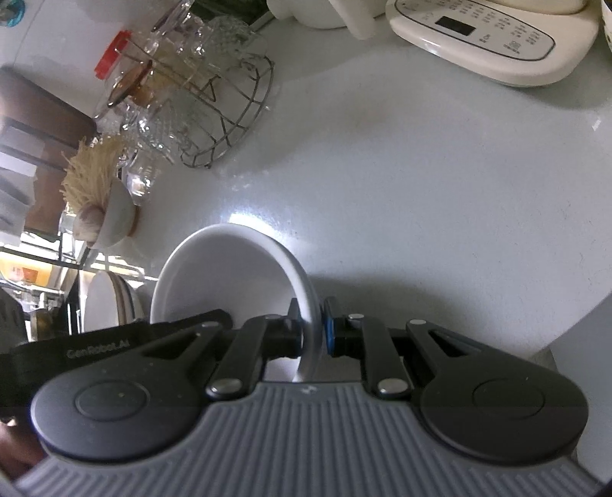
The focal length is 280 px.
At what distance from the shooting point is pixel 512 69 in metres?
0.12

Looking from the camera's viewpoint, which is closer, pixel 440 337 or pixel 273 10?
pixel 440 337

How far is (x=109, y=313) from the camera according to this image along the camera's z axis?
0.888 feet

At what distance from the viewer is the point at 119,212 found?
329 mm

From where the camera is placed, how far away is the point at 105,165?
300 mm

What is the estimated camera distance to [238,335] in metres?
0.08

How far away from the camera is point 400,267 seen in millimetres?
170

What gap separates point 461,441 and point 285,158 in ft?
0.77

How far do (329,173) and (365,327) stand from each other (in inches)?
5.76

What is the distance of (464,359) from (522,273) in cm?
10.8

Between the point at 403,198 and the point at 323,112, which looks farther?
the point at 323,112

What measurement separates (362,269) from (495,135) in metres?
0.13

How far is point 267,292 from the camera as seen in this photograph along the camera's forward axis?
171mm

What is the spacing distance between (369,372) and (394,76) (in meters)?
0.23

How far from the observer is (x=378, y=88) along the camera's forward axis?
207 mm

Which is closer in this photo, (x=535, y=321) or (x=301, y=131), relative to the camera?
(x=535, y=321)

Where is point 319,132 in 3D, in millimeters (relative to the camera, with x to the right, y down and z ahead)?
(7, -88, 227)

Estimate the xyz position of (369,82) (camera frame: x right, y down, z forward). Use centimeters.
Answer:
(5.0, -13.2, 21.3)

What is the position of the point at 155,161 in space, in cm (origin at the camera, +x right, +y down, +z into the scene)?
(-24.8, -12.1, 39.1)

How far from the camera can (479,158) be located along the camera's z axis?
156 mm

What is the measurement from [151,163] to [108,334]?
375 millimetres

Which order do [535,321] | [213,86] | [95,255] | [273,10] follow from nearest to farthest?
[535,321] < [273,10] < [213,86] < [95,255]

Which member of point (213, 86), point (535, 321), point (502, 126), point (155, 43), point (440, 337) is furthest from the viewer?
point (213, 86)
